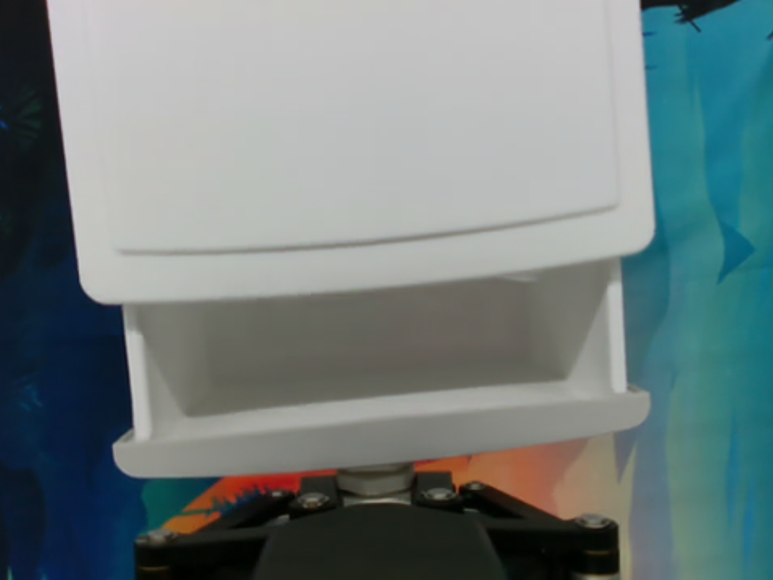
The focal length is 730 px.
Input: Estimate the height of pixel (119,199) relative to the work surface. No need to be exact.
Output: approximately 20 cm
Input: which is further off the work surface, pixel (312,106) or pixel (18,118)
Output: pixel (312,106)
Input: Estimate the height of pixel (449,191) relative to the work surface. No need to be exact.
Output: approximately 20 cm
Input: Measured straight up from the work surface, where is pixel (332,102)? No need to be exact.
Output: approximately 20 cm
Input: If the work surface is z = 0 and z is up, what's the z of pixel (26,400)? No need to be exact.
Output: approximately 0 cm
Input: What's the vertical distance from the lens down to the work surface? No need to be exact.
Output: approximately 40 cm
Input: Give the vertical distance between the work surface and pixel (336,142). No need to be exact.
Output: approximately 20 cm
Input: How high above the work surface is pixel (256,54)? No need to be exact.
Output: approximately 20 cm
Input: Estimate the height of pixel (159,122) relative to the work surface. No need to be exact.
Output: approximately 20 cm
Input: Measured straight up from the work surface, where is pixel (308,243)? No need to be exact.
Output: approximately 20 cm
